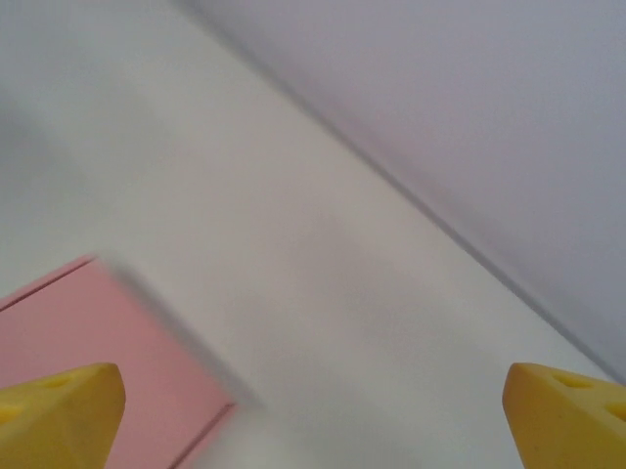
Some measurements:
Question: The point at (x=2, y=277) and the point at (x=412, y=242): distance? Report lengths in centimeters. Just the number.
Answer: 40.3

Question: Tell me: the point at (x=238, y=275) or the point at (x=412, y=242), which is nearer the camera?
Answer: point at (x=238, y=275)

Question: Need to know the nearer one: the point at (x=134, y=177) or the point at (x=2, y=277).
Answer: point at (x=2, y=277)

Question: The point at (x=134, y=177) to the point at (x=238, y=275), how far? Report lengths in centimeters. Just the number.
Answer: 14.4

